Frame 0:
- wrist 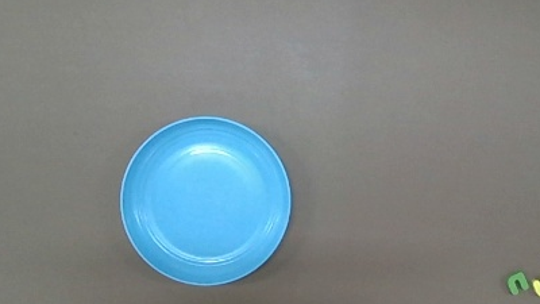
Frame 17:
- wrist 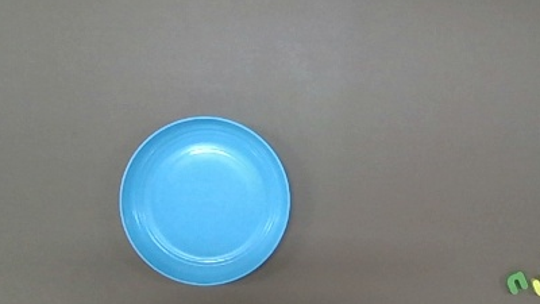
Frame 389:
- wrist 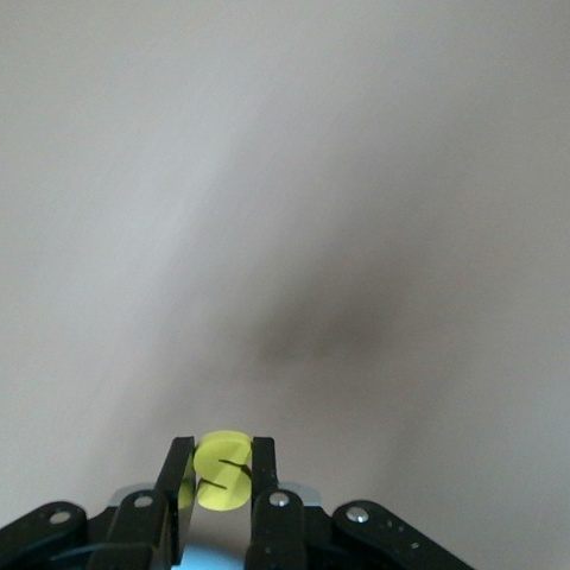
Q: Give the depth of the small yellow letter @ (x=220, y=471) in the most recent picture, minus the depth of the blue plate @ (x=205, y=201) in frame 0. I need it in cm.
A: -48.6 centimetres
